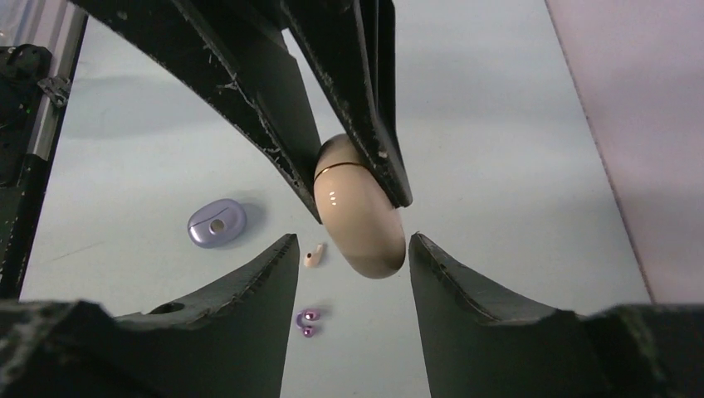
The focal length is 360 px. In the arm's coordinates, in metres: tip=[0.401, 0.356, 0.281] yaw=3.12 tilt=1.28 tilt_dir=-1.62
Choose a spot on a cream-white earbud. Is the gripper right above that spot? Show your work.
Cream-white earbud: pixel (360, 217)
Where the gripper would land: (353, 241)
Error right in the image: about -0.002 m
Error up in the image: about -0.003 m
Image right, in the arm's axes = (cos(yaw), sin(yaw)) = (cos(3.12), sin(3.12)) = (-1.000, 0.022)
Image up, in the arm's axes = (-sin(yaw), cos(yaw)) = (-0.022, -1.000)
Move = error right * image right + error up * image up = -0.002 * (-1.000, 0.022) + (-0.003) * (-0.022, -1.000) = (0.002, 0.003) m
Target = tip + move = (0.401, 0.356) + (0.002, 0.003) = (0.403, 0.359) m
Length of the move = sqrt(0.002^2 + 0.003^2) = 0.004 m
Lined up (within 0.02 m)? 0.004 < 0.02, so yes
